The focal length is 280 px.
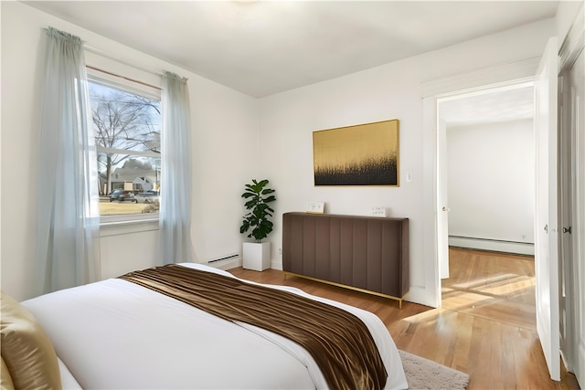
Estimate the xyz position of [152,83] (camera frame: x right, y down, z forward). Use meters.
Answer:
(-1.59, -1.26, 3.15)

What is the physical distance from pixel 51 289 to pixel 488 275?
16.4ft

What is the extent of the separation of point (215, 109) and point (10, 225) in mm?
2485

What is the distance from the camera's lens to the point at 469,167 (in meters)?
5.72

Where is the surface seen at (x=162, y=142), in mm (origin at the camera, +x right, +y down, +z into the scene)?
(-1488, -606, 3172)

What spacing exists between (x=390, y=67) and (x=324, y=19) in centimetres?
119

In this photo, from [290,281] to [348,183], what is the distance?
151 centimetres

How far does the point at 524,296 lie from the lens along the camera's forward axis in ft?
10.2

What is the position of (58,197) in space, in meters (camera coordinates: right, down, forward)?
(-1.97, 0.02, 2.33)

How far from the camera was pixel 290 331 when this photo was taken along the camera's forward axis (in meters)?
1.25

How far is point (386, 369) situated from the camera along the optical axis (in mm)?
1485

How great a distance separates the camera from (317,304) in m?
1.58

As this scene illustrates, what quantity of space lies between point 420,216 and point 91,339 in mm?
2920

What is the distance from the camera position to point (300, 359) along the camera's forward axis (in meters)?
1.11

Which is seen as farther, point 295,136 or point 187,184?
point 295,136

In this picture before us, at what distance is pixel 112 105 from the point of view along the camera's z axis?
2.87 meters

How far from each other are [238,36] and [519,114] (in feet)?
16.5

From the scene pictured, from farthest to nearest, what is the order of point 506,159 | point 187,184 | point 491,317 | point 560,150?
1. point 506,159
2. point 187,184
3. point 491,317
4. point 560,150

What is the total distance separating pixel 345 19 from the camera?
93.9 inches

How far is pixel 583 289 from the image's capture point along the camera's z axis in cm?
168

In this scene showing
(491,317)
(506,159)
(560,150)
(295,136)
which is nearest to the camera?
(560,150)

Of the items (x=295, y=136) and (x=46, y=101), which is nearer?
(x=46, y=101)

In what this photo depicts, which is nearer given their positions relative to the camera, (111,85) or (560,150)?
(560,150)
